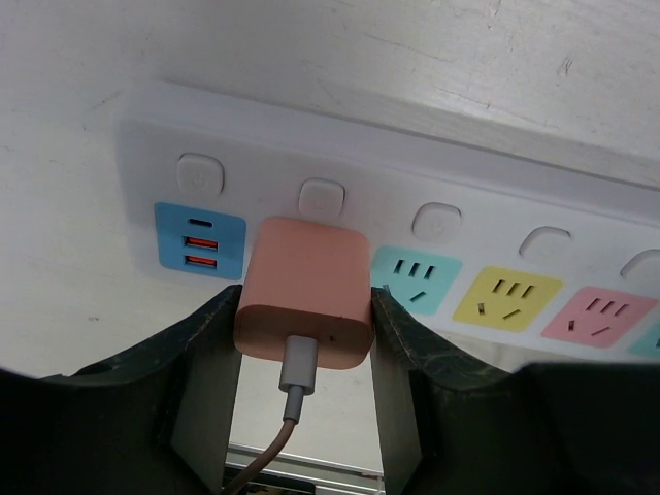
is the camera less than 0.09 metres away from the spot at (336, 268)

No.

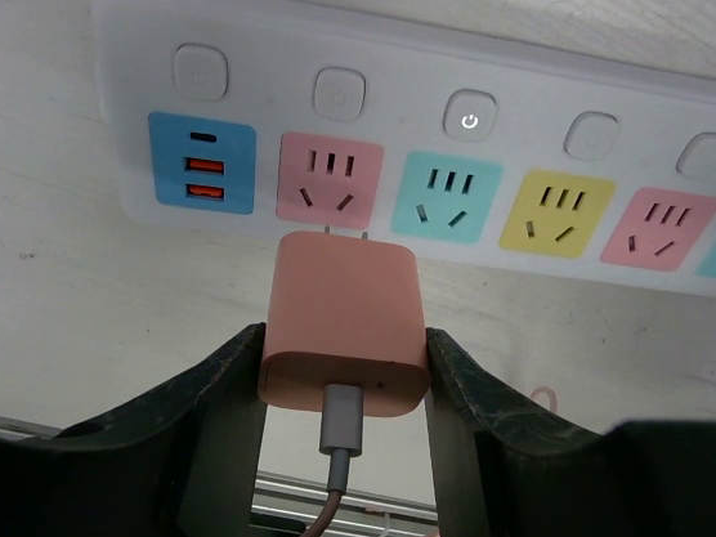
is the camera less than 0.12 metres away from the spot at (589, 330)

No.

